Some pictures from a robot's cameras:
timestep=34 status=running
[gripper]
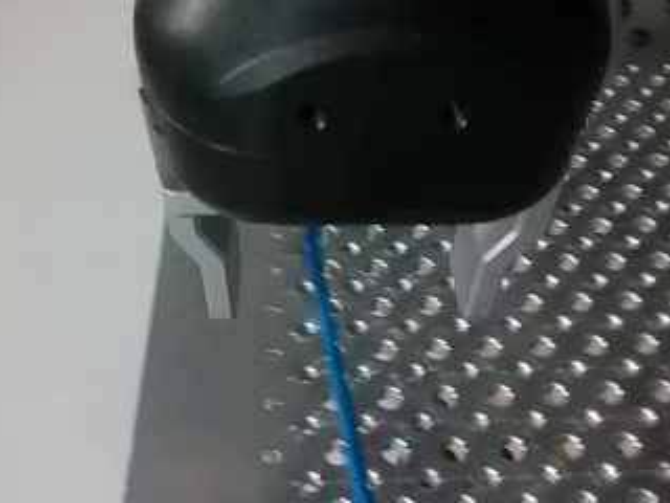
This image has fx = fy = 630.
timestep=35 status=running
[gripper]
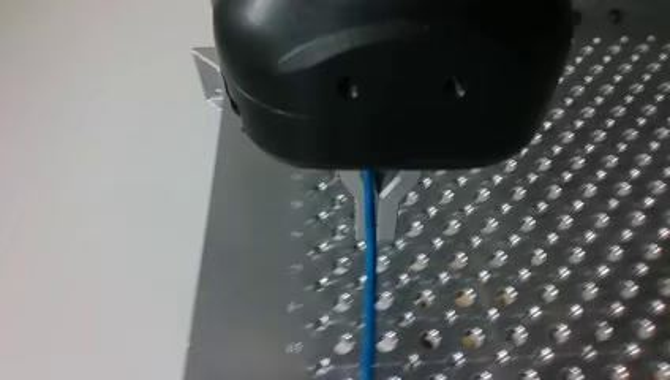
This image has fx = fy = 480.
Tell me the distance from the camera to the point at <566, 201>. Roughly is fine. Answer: The point at <566, 201> sits about 27 cm away.
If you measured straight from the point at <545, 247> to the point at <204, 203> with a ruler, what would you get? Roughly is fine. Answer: About 19 cm.
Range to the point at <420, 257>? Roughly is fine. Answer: Close to 25 cm.
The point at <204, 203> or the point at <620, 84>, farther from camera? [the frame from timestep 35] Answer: The point at <620, 84> is the farther one.
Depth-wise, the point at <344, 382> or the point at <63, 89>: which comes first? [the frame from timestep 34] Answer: The closer one is the point at <344, 382>.
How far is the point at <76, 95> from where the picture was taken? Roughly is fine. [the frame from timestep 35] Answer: Maybe 34 cm.
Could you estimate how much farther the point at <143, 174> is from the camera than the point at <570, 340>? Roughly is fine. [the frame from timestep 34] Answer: Looks like 6 cm.
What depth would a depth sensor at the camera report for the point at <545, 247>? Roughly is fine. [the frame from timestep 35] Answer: Somewhere near 25 cm.
